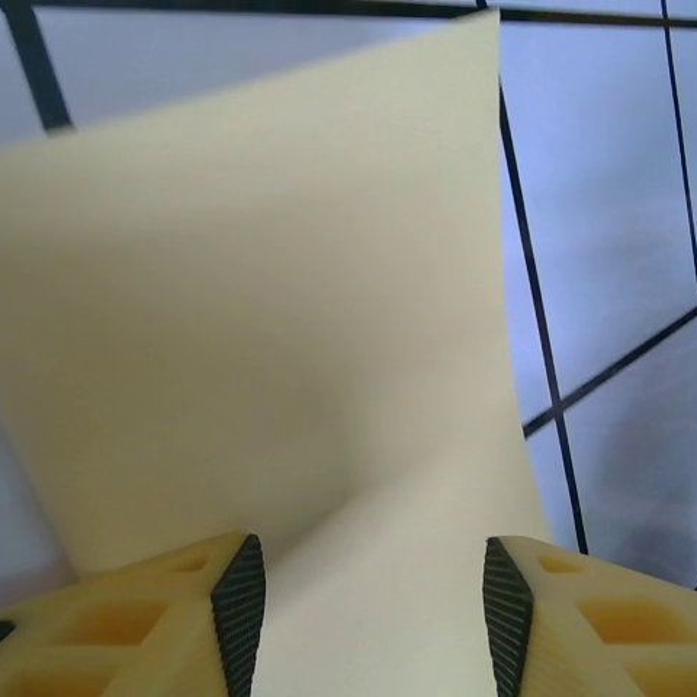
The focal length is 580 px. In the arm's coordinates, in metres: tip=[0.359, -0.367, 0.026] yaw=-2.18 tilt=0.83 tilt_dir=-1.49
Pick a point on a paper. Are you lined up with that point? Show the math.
Paper: pixel (224, 301)
Spot straight below the gripper: (316, 538)
Error right in the image ≈ -0.020 m
Error up in the image ≈ 0.042 m
Image right, in the arm's axes = (cos(yaw), sin(yaw)) = (cos(-2.18), sin(-2.18)) = (-0.572, -0.820)
Image up, in the arm's axes = (-sin(yaw), cos(yaw)) = (0.820, -0.572)
Move = error right · image right + error up · image up = -0.020 · (-0.572, -0.820) + 0.042 · (0.820, -0.572) = (0.046, -0.008) m
Target = tip + move = (0.359, -0.367) + (0.046, -0.008) = (0.405, -0.375) m
Length of the move = √(0.046² + (-0.008)²) = 0.047 m
Lined up (within 0.02 m)? 0.047 ≥ 0.02, so no
